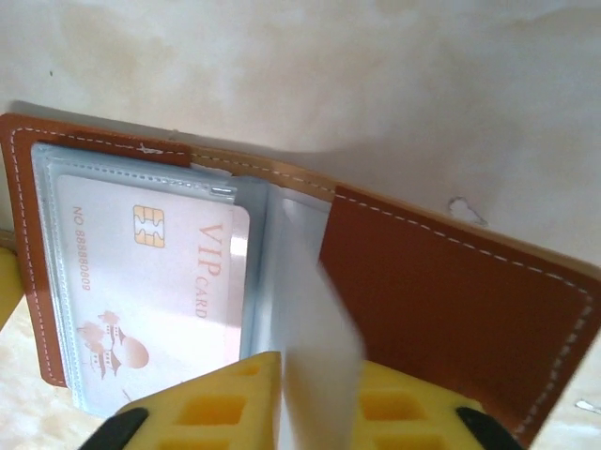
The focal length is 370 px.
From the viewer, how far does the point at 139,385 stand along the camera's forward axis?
127 millimetres

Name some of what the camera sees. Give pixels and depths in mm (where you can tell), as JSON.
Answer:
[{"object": "card holder", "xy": [451, 300], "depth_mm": 77}, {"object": "pale sheet", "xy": [315, 309]}]

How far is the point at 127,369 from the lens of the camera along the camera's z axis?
0.410 ft

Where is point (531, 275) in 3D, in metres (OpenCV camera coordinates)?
(0.044, 0.009, 0.070)

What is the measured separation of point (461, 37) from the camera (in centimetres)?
8.4

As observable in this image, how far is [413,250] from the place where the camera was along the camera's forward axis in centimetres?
7.9

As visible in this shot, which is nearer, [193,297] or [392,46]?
[392,46]

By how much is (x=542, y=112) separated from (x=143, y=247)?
0.11 m

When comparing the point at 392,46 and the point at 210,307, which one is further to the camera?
the point at 210,307

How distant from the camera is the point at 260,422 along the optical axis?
6.0 centimetres

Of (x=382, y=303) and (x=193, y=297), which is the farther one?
(x=193, y=297)

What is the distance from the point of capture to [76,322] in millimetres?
123

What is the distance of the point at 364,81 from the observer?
9.0 centimetres

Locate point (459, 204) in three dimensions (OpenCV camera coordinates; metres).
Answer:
(0.043, -0.006, 0.098)

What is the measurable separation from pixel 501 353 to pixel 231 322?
0.230ft

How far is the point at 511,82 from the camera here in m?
0.09
